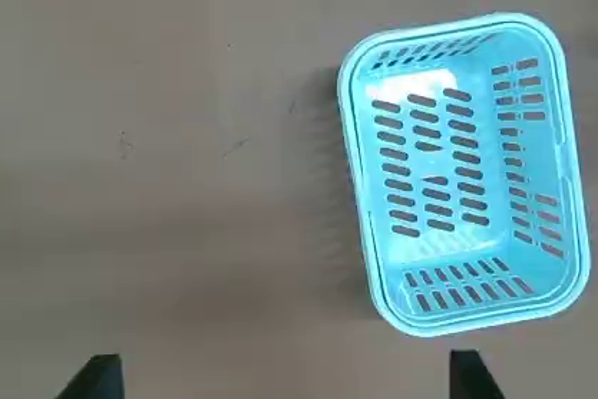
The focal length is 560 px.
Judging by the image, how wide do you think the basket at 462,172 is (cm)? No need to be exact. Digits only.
20
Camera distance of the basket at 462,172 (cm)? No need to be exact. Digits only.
64
